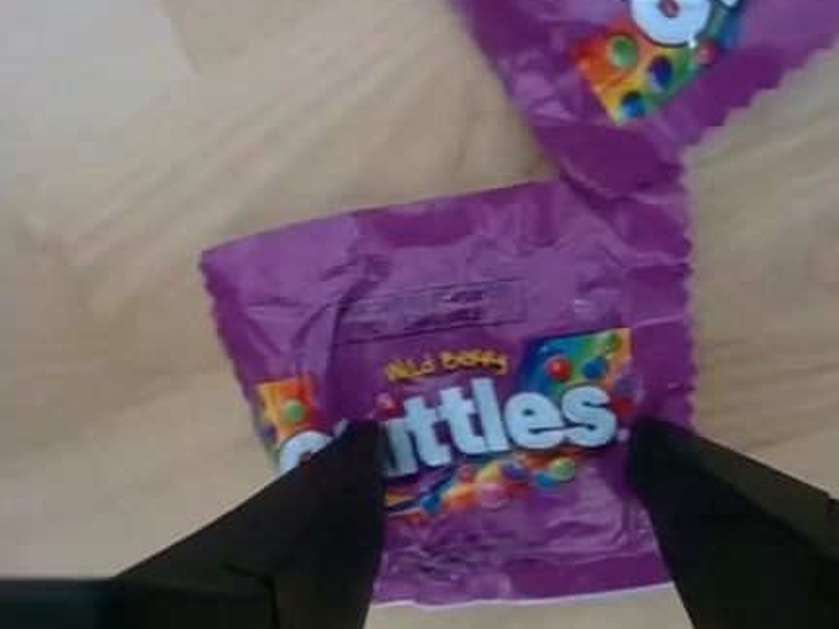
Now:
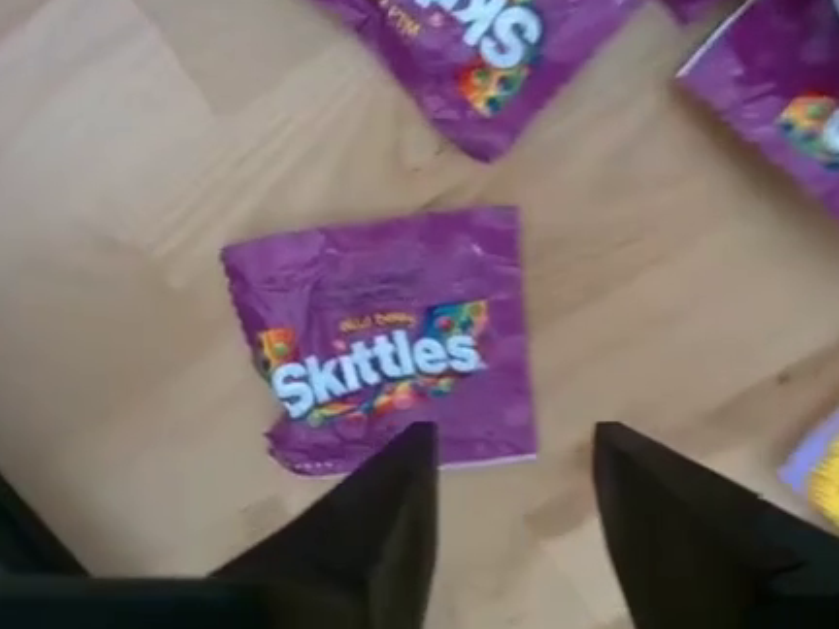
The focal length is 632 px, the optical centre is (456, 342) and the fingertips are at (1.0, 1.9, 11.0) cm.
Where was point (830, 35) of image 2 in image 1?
out of view
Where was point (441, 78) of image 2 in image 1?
[553, 45]
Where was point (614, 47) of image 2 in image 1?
out of view
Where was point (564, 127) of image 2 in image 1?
[749, 164]
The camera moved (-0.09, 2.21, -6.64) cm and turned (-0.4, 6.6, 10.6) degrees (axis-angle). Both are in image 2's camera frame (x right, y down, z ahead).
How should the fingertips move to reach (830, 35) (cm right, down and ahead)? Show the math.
In image 1: out of view, so can't triangulate
Estimated depth ≈ 13.9 cm
Right of the camera ≈ 8.4 cm
Down from the camera ≈ -6.8 cm
From the fingertips = (right, down, depth) - fingertips = (8.4, -6.8, 13.9) - (1.0, 1.9, 11.0) = (7.4, -8.7, 2.9) cm
Is that point where the fingertips would close? no
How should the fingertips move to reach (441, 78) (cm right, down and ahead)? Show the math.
In image 1: (553, 45)
Lens distortion: small
Corrected for the turn = (553, 45) rotated by (0.4, -6.6, -10.6) degrees = (424, 35)
Shift in y = 35 - 78 = -43 px
Pixels from centre = 35 - 342 = -307 px
Depth = (focal length * move down - pixels from centre * move ahead) / shift = (632 * 2.21 - (-307) * (-6.64)) / (-43) = (1396.72 - 2038.48) / (-43) = -641.76 / (-43) = 14.9 cm
Right of the camera = (x - centre x) * depth / focal length = (441 - 456) * 14.9 / 632 = -0.4 cm
Down from the camera = (y - centre y) * depth / focal length = (78 - 342) * 14.9 / 632 = -6.2 cm
From the fingertips = (right, down, depth) - fingertips = (-0.4, -6.2, 14.9) - (1.0, 1.9, 11.0) = (-1.4, -8.1, 3.9) cm
Is that point where the fingertips would close? no
